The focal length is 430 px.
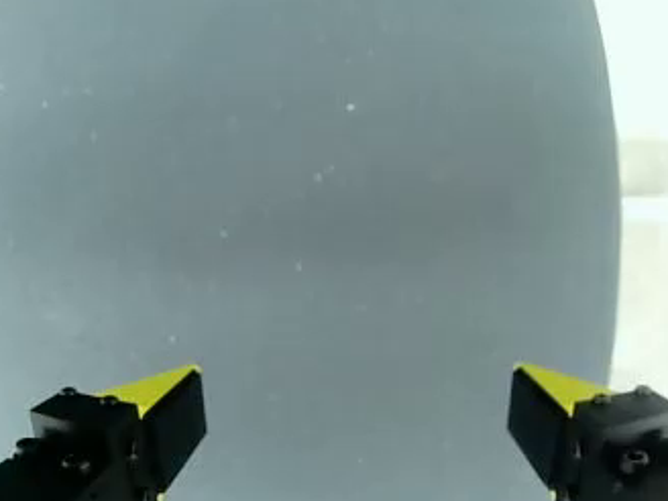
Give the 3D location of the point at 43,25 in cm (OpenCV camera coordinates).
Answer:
(-30.4, -22.1, 32.5)

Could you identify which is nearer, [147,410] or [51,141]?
[147,410]

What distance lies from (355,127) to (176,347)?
0.762 ft

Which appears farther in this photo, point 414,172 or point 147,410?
point 414,172

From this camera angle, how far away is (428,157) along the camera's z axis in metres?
0.319

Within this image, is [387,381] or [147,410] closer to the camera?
[147,410]

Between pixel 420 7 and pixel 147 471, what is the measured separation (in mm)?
355

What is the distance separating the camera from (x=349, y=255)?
0.329 meters

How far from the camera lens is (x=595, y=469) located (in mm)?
65

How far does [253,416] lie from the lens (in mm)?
344

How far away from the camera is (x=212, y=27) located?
31.9 centimetres

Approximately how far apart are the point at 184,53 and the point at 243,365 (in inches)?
10.36

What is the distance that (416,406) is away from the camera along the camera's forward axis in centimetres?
33.6

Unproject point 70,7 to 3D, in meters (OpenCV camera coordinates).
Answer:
(-0.270, -0.234, 0.322)

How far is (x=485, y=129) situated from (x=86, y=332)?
1.276 ft

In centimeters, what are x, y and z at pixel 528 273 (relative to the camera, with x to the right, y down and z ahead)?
(15.5, 2.1, 32.3)

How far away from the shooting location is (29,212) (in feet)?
1.119

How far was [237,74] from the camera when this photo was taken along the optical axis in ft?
1.053

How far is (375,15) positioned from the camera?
311mm

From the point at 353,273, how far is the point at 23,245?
0.320 m

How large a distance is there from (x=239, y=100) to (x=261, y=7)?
0.277 feet
